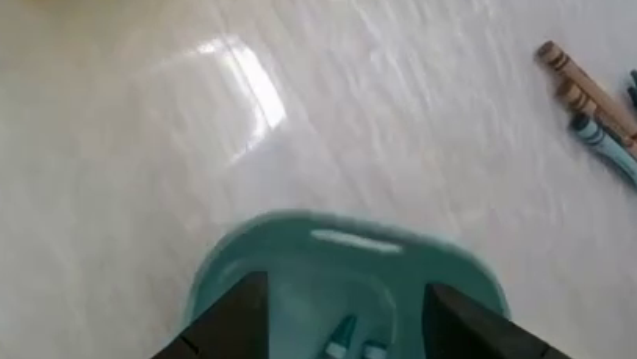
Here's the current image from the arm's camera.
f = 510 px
The teal tray at <320, 286> — depth? Round it.
Approx. 20 cm
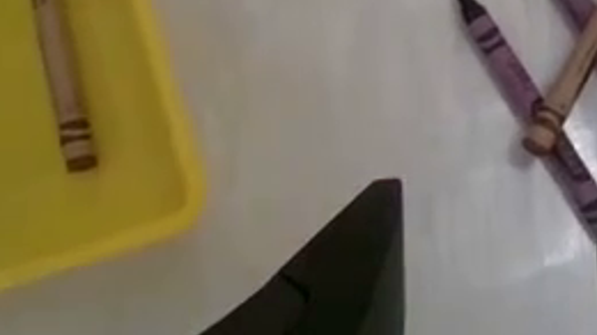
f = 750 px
The surface at <586, 168> — depth? Round it.
Approx. 21 cm
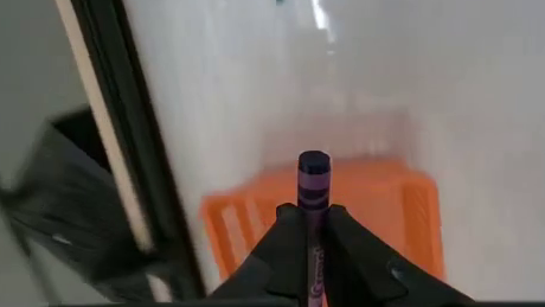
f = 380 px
The surface at <205, 40> — depth? Round it.
Approx. 23 cm
